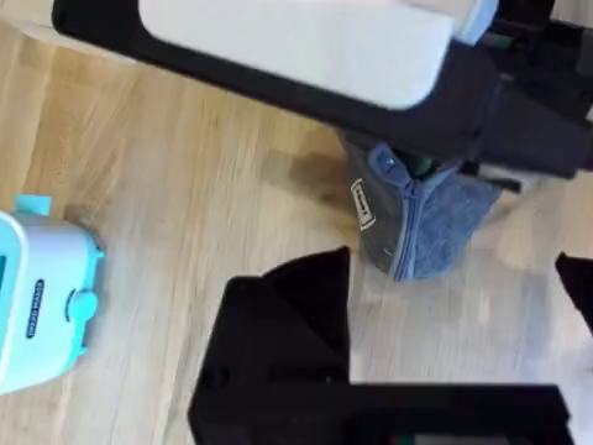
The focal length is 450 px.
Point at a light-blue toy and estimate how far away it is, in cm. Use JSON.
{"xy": [16, 297], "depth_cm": 31.2}
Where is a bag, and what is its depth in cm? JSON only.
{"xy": [424, 229], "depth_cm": 31.2}
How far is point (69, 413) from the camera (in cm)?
39.5
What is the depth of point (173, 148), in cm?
41.1
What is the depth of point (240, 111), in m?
0.41
